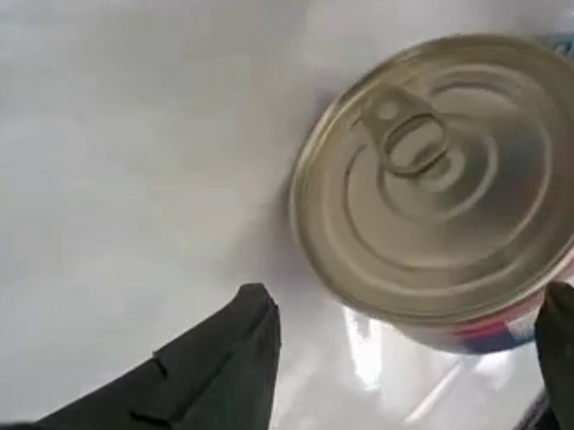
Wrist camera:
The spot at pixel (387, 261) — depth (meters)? 0.141 m.
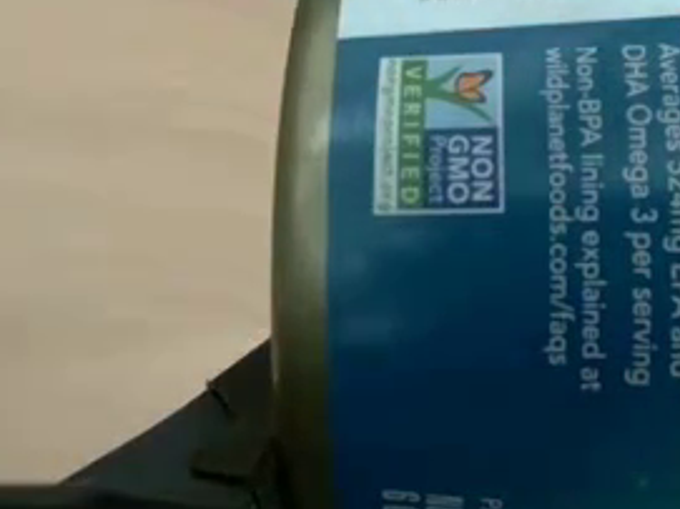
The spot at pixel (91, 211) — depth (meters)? 0.221 m.
